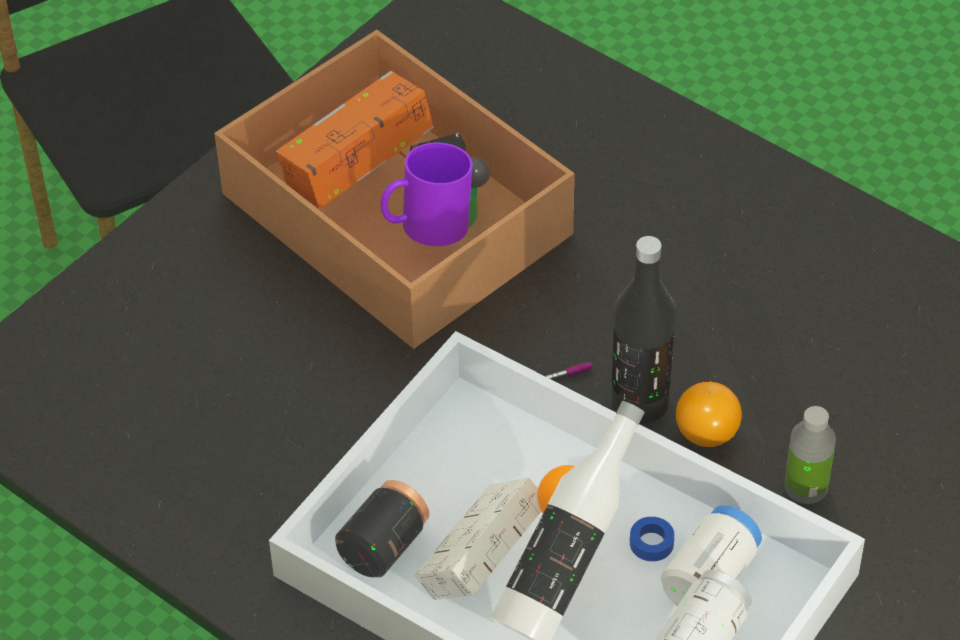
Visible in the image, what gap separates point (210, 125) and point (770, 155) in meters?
1.136

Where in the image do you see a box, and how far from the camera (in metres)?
(355, 139), 3.306 metres

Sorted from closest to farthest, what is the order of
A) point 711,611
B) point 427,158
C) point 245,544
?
point 711,611
point 245,544
point 427,158

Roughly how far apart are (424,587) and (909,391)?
706 millimetres

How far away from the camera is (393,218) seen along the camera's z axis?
3282 mm

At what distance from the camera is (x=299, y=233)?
3.330 m

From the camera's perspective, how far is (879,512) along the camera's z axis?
120.92 inches

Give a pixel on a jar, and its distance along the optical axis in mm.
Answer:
[713,550], 2940 mm

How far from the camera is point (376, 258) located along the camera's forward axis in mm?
3203

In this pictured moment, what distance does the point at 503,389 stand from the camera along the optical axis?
317.8 cm

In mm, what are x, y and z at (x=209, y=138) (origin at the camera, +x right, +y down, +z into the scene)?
(-463, -310, 4178)

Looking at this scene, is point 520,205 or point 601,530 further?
point 520,205

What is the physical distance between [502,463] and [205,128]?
1.286 m

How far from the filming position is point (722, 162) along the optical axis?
11.408 ft

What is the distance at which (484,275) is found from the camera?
328.1cm

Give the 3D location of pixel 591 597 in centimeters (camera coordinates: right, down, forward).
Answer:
(13.6, 34.0, 299.0)

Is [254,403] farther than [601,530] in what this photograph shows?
Yes

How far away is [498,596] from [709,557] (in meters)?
0.265

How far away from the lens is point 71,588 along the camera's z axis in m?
4.130
